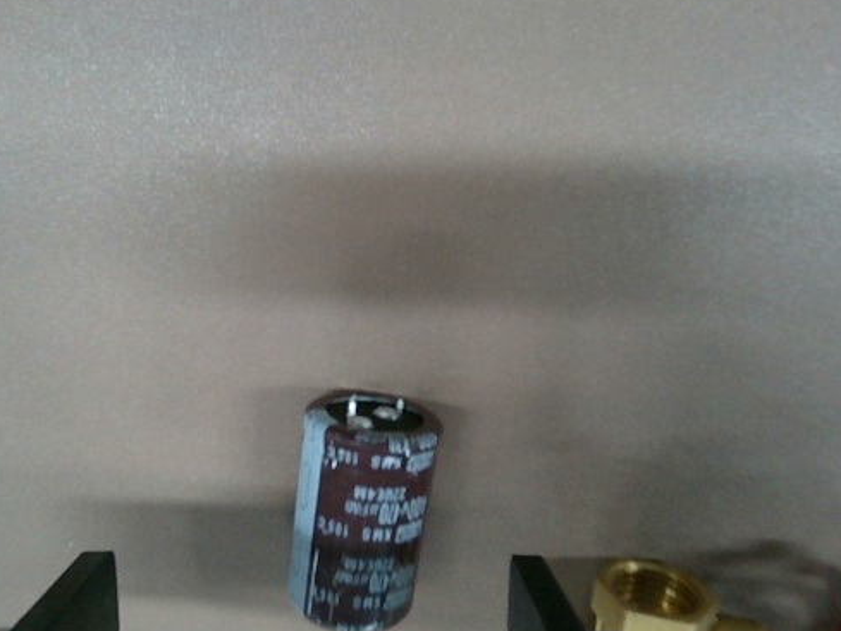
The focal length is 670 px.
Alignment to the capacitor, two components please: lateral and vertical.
0.013 metres right and 0.029 metres up.
